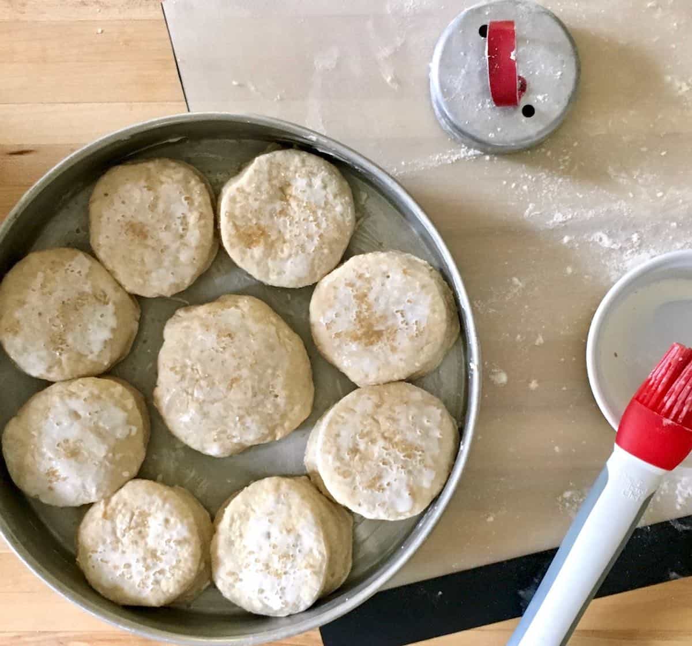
**How wide must the gripper open to fit around the unbaked biscuit dough round at (231, 376) in m? A rough figure will do. Just the number.**
0.07

**How big is the red handle on biscuit cutter at (503, 64) along its longest side in m? A rough figure will do. Just the number.**
0.04

